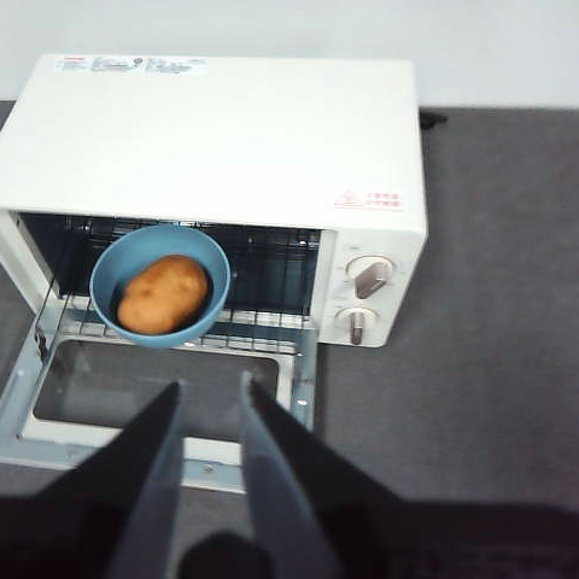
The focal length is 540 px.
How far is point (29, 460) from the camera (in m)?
0.476
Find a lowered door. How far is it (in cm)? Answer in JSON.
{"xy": [15, 440], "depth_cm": 48.6}
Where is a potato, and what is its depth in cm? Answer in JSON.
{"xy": [163, 294], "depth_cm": 45.3}
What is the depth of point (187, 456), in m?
0.500
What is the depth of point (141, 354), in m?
0.582
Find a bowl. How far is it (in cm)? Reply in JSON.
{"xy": [111, 272], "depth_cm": 49.1}
